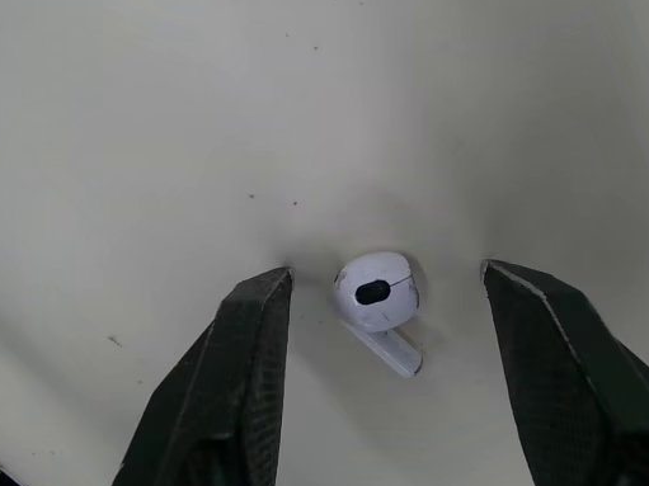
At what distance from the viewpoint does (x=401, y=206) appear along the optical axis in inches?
3.88

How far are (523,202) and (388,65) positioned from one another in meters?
0.037

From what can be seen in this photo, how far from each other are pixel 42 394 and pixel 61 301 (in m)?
0.029

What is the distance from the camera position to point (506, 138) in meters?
0.091

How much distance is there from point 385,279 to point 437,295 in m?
0.015

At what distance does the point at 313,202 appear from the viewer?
0.100 meters

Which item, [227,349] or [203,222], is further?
[203,222]

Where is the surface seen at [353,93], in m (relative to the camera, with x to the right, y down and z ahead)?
(0.005, -0.028, 0.091)

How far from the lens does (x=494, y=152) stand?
0.092m

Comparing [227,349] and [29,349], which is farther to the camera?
[29,349]

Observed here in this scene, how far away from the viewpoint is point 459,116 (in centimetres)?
9.0

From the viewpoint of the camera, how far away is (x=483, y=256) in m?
0.101

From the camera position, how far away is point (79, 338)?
0.387ft

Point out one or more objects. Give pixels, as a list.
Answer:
- table [131,78]

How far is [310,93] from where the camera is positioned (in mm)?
92

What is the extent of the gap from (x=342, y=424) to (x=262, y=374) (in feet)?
0.164

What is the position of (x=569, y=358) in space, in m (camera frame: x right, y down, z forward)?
(0.033, 0.015, 0.065)
